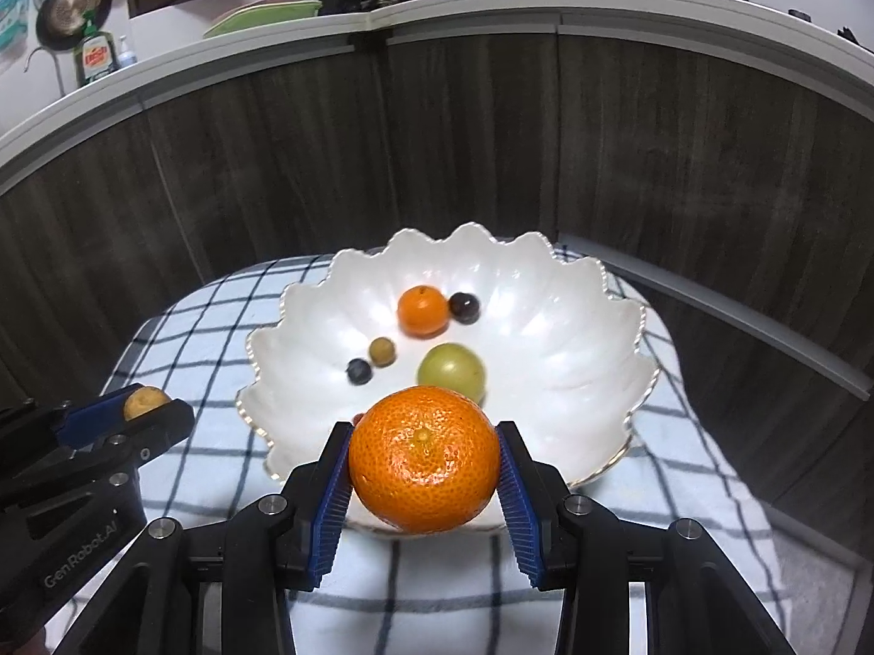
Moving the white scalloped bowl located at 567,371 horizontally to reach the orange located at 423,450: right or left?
Left
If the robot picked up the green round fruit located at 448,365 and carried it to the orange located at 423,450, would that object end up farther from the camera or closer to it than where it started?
Closer
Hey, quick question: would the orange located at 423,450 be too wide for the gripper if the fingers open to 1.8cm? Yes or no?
Yes
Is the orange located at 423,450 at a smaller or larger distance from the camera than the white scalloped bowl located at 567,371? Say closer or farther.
Closer
